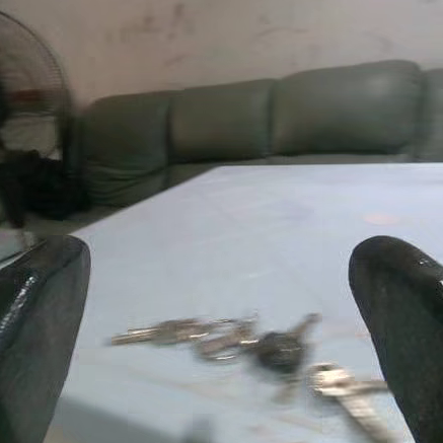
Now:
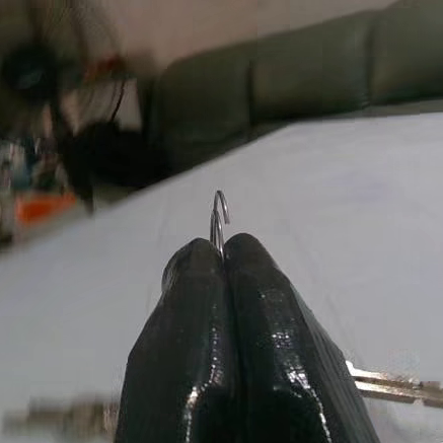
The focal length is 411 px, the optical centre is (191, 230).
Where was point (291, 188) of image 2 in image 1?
[240, 210]
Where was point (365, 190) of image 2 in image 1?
[295, 211]
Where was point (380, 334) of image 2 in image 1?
[329, 281]
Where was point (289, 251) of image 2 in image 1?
[257, 246]
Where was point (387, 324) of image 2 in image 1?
[331, 277]
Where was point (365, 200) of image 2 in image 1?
[297, 217]
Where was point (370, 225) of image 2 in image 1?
[305, 231]
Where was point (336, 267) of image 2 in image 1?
[291, 253]
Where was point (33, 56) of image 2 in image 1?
out of view
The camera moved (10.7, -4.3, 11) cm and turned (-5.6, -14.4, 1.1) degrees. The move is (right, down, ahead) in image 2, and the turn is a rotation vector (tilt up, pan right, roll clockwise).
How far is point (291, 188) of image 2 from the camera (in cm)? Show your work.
Same point in image 1: (240, 210)
Lens distortion: small
With the camera's turn undone = (240, 210) rotated by (5.6, 14.4, -1.1) degrees = (351, 164)
Shift in x = 351 - 291 = 60 px
Pixels from centre = 351 - 191 = 160 px
Depth = (focal length * move right - pixels from centre * move ahead) / shift = (411 * 10.7 - 160 * 11) / 60 = (4397.7 - 1760) / 60 = 2637.7 / 60 = 44.0 cm
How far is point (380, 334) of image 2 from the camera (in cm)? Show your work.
Same point in image 1: (329, 281)
Lens distortion: small
With the camera's turn undone = (329, 281) rotated by (5.6, 14.4, -1.1) degrees = (457, 240)
Shift in y = 240 - 334 = -94 px
Pixels from centre = 240 - 230 = 10 px
Depth = (focal length * move down - pixels from centre * move ahead) / shift = (411 * (-4.3) - 10 * 11) / (-94) = (-1767.3 - 110) / (-94) = -1877.3 / (-94) = 20.0 cm
